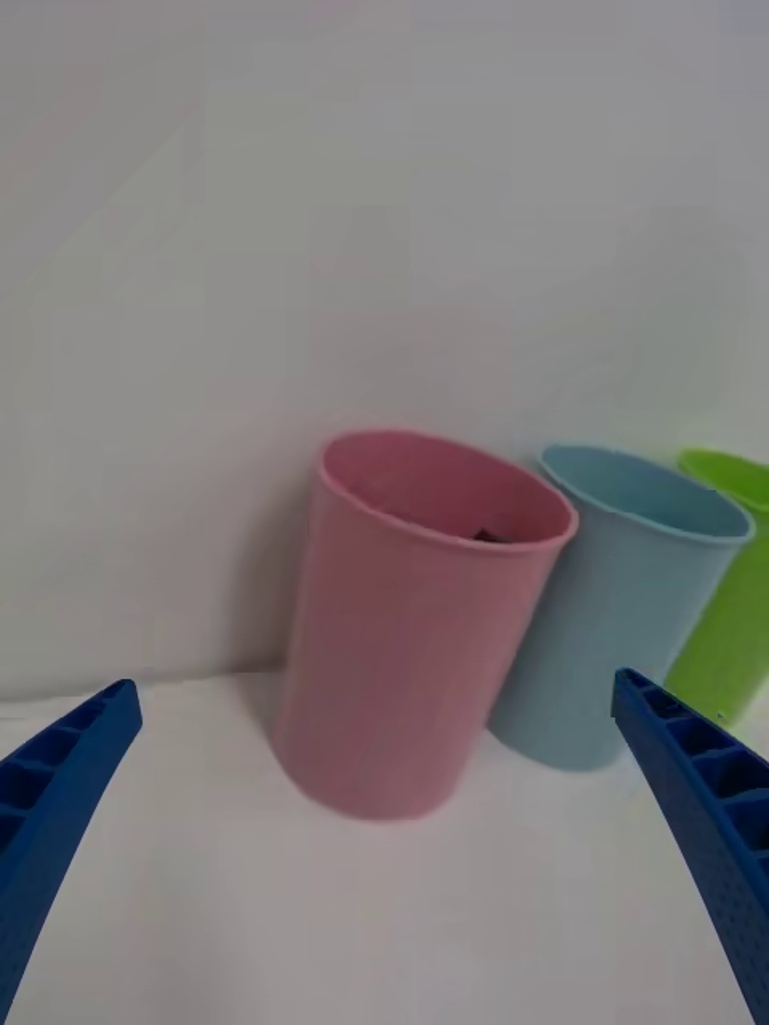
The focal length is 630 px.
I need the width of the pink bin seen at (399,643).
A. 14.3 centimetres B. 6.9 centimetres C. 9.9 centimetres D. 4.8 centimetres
A
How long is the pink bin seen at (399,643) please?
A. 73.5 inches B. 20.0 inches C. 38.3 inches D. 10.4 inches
D
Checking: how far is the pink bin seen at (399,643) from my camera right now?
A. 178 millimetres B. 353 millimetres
B
